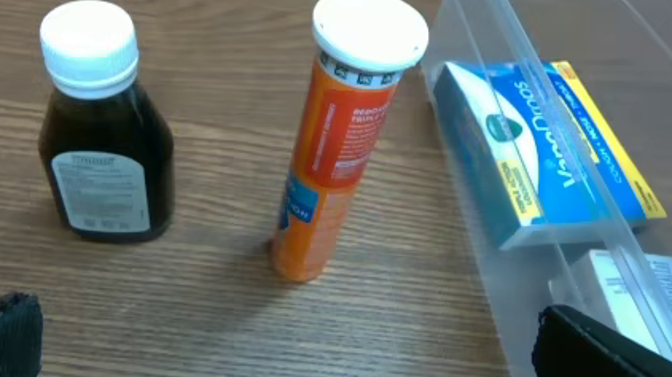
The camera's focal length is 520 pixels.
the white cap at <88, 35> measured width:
2.9 centimeters
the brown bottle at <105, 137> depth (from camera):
18.6 centimeters
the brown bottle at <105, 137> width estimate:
4.2 centimeters
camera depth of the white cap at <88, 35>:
16.5 centimeters
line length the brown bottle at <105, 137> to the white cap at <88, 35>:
3.9 centimeters
